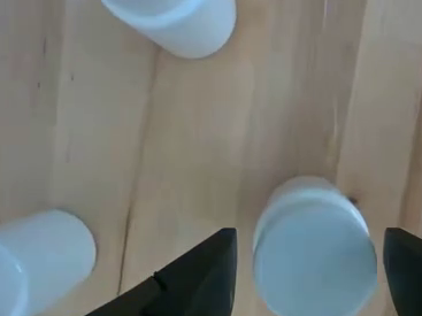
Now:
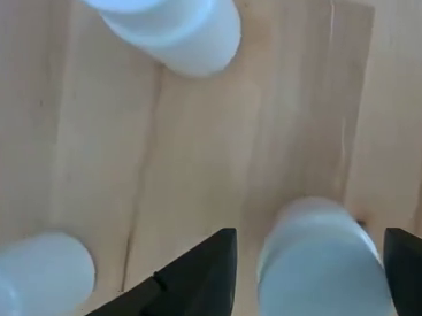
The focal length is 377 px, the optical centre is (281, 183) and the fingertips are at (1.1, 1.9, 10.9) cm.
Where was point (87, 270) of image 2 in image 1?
[88, 247]
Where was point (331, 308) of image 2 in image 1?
[322, 274]
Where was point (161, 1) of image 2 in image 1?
out of view
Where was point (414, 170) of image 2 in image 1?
[404, 150]
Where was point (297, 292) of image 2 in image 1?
[290, 261]
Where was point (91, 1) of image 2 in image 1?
out of view
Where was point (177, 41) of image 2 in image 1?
[172, 24]
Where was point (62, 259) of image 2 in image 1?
[64, 236]
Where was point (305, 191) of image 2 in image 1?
[298, 170]
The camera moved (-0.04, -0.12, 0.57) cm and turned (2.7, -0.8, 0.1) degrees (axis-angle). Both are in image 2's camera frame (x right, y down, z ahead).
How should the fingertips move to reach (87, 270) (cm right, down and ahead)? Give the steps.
Match in image 1: (88, 247)
Lens distortion: small
Without the rotation = (88, 247) rotated by (-2.7, 0.8, -0.1) degrees = (93, 265)
Shift in x = 93 - 87 = 6 px, too small to triangulate
Depth ≈ 16.9 cm
Right of the camera = (x - centre x) × depth / focal length = (87 - 281) × 16.9 / 377 = -8.7 cm
Down from the camera = (y - centre y) × depth / focal length = (270 - 183) × 16.9 / 377 = 3.9 cm
From the fingertips = (right, down, depth) - fingertips = (-8.7, 3.9, 16.9) - (1.1, 1.9, 10.9) = (-9.8, 2.0, 6.0) cm
Between the fingers? no
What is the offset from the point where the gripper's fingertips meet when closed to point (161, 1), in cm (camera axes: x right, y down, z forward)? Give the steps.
Match in image 1: out of view, so can't triangulate
Depth ≈ 9.6 cm
Right of the camera = (x - centre x) × depth / focal length = (161 - 281) × 9.6 / 377 = -3.1 cm
Down from the camera = (y - centre y) × depth / focal length = (1 - 183) × 9.6 / 377 = -4.6 cm
From the fingertips = (right, down, depth) - fingertips = (-3.1, -4.6, 9.6) - (1.1, 1.9, 10.9) = (-4.2, -6.5, -1.3) cm
Between the fingers? no
